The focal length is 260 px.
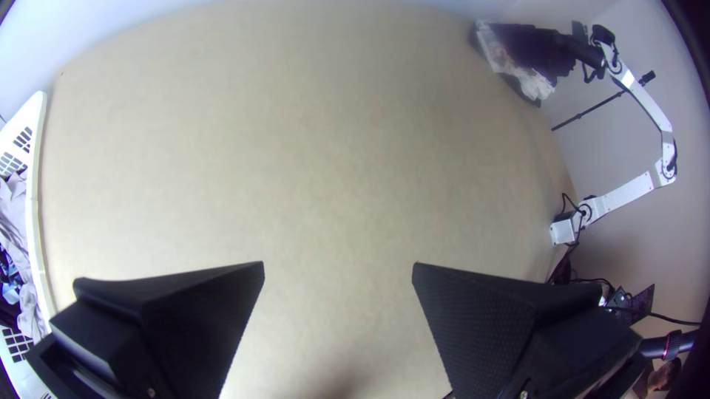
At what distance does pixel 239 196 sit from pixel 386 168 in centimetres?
19.0

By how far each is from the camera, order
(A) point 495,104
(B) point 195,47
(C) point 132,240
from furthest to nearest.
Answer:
(A) point 495,104 → (B) point 195,47 → (C) point 132,240

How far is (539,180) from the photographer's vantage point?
1.554ft

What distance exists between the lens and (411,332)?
291 mm

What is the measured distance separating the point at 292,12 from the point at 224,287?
474 millimetres

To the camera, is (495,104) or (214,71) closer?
(214,71)

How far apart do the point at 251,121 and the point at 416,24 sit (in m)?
0.460

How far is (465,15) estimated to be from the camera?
2.220 ft

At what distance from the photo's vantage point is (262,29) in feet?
1.093

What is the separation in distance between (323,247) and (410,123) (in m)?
0.232

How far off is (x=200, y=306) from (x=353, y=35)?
1.541ft

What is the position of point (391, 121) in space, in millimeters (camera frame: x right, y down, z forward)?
(81, -123, 357)

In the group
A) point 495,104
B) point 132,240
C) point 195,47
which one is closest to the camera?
point 132,240

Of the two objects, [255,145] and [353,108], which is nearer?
[255,145]

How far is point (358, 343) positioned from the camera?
268 mm

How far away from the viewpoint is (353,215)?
30.5 cm

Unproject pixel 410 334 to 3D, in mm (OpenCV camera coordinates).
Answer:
(94, 168, 290)

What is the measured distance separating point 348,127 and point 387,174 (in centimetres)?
8.2

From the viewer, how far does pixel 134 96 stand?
24.7 centimetres

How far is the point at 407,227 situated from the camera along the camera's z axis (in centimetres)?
32.4

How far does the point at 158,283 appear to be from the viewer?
0.179ft

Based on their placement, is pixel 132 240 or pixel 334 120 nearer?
pixel 132 240

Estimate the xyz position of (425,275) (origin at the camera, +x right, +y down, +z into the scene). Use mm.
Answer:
(37, 30, 99)
